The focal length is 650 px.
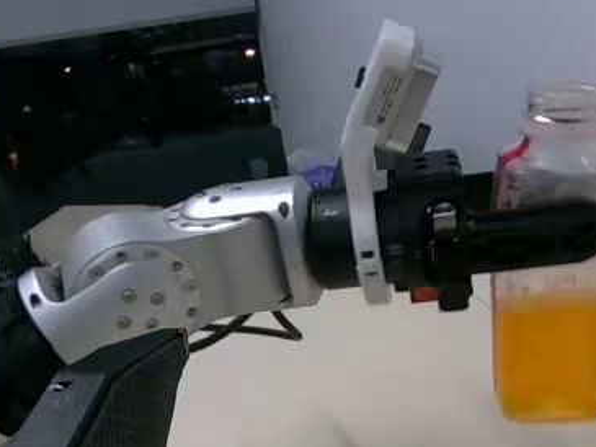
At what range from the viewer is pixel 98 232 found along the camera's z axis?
0.885 ft

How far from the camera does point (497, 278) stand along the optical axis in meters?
0.269

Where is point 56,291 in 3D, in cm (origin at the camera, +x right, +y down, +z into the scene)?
(-9.9, 2.8, 27.1)

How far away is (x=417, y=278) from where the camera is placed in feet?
0.865

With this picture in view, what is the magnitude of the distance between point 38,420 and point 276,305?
0.720ft

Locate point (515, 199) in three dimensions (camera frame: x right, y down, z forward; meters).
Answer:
(0.084, -0.009, 0.247)

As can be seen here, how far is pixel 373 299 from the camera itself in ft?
0.901

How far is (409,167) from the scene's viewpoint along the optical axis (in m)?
0.272

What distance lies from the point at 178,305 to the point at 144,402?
0.187 m

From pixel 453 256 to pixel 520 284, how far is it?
0.113 feet

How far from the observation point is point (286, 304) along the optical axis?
28.8 centimetres

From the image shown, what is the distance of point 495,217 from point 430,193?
28 mm

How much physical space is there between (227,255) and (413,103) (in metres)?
0.096

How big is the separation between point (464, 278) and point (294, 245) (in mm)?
71

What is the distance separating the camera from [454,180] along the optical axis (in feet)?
0.854

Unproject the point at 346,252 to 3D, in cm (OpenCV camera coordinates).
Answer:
(2.1, 1.2, 26.9)

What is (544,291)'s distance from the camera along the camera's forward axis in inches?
10.26

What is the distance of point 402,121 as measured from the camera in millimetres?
256
